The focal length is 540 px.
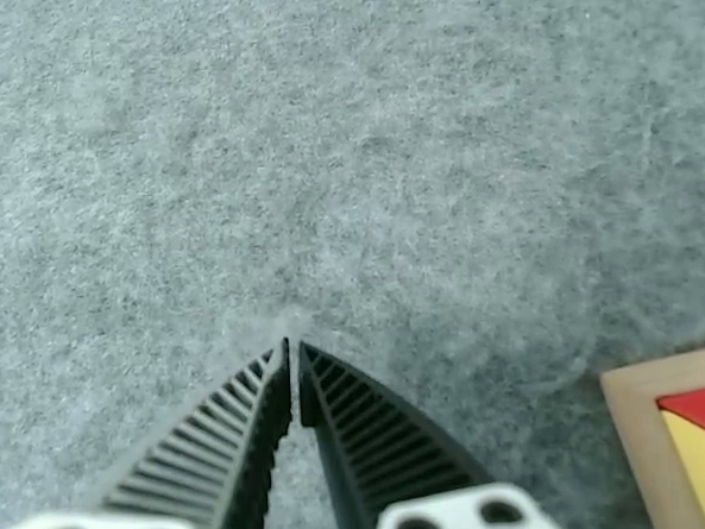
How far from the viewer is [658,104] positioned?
165 millimetres

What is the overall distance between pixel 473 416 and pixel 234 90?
156 mm

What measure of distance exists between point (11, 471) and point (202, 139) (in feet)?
0.449

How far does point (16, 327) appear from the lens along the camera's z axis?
0.205 m

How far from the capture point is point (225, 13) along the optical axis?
0.239m

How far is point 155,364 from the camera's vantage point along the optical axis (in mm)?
181

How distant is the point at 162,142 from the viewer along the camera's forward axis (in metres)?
0.219

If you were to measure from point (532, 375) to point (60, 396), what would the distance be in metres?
0.157

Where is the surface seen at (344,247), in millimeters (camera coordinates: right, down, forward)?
(-3, -5, 177)

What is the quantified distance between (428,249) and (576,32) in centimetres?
9.0

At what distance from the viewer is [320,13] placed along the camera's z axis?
0.726ft

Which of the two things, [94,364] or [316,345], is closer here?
[316,345]

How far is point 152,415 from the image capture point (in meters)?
0.173

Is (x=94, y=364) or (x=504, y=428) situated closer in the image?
(x=504, y=428)

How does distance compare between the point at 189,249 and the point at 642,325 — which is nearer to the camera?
the point at 642,325

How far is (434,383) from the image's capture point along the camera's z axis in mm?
153

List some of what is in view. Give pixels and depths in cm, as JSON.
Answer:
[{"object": "square wooden tray", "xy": [650, 404], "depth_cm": 13.1}]

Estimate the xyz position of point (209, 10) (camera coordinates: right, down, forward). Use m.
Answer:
(-0.064, -0.114, 0.243)
